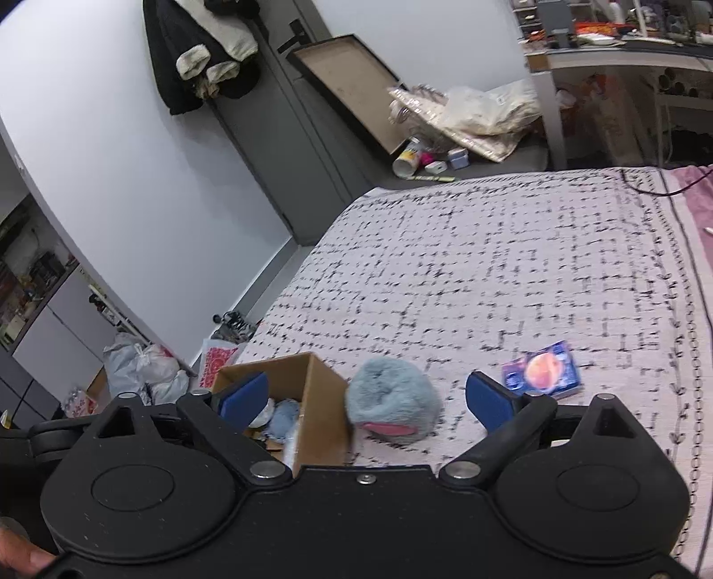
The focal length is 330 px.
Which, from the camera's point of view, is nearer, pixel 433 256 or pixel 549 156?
pixel 433 256

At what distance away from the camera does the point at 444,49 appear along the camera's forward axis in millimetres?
810

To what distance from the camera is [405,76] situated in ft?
3.092

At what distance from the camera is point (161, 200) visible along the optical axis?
1211mm

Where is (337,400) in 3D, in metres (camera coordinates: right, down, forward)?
(-0.031, 0.114, 0.344)

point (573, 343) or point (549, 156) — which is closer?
point (573, 343)

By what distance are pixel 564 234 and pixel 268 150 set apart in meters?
1.409

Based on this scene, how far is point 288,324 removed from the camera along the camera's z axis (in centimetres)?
54.8

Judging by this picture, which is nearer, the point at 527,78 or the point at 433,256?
the point at 433,256

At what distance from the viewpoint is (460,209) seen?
56.6 centimetres

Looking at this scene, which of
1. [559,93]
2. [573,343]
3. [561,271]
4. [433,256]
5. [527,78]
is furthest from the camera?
[527,78]

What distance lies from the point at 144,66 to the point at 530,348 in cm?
172.7

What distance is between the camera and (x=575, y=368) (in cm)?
25.1

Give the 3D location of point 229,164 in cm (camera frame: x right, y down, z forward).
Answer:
(-68.1, -64.9, 148.2)

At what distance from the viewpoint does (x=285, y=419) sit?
0.384 m

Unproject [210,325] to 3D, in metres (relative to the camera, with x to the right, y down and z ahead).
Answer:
(-0.728, 0.146, 1.435)

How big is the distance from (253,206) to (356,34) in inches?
40.18

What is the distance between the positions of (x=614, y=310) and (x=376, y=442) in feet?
0.978

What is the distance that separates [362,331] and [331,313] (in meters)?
0.081

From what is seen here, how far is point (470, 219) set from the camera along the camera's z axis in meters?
0.531

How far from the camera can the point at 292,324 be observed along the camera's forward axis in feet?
1.789

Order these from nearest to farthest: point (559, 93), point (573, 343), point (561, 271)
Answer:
point (573, 343)
point (561, 271)
point (559, 93)

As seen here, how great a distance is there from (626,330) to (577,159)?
653mm
